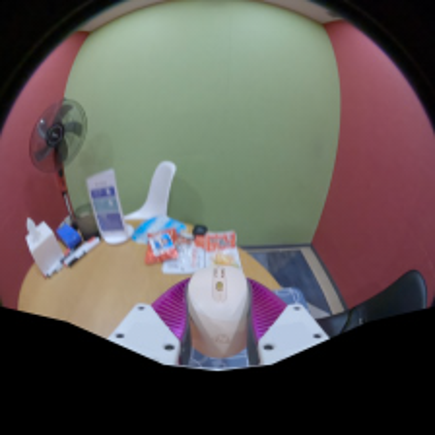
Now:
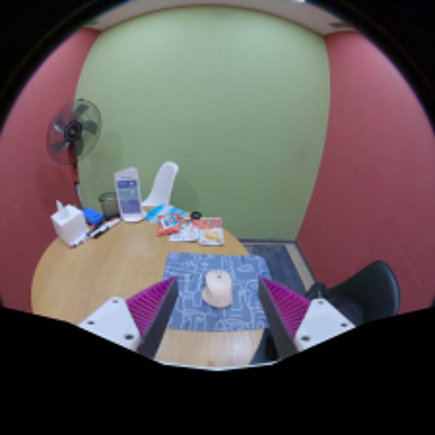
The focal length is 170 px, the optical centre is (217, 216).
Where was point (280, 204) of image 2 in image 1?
[295, 205]
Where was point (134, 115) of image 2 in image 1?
[125, 112]
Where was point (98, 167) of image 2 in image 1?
[89, 174]
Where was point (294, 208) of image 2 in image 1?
[309, 209]
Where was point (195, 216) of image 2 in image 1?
[198, 232]
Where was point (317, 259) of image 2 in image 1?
[337, 264]
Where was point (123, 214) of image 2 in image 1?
[103, 233]
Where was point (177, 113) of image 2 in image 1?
[173, 106]
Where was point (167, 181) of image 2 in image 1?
[164, 185]
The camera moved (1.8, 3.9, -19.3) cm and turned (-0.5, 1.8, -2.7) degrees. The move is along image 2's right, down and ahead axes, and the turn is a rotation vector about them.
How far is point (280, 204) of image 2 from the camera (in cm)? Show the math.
Same point in image 1: (295, 205)
Lens distortion: too large to triangulate
Depth ≈ 154.6 cm
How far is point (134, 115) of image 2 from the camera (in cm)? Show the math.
Same point in image 1: (125, 112)
Lens distortion: too large to triangulate
Depth ≈ 104.5 cm
